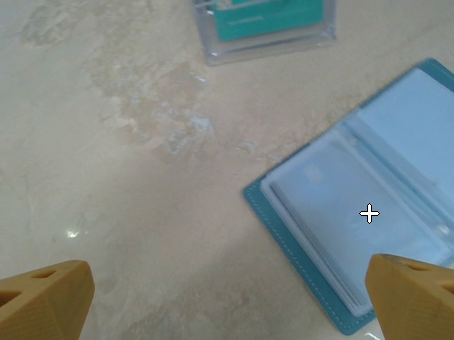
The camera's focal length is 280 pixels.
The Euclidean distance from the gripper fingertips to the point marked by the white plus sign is 118 mm.
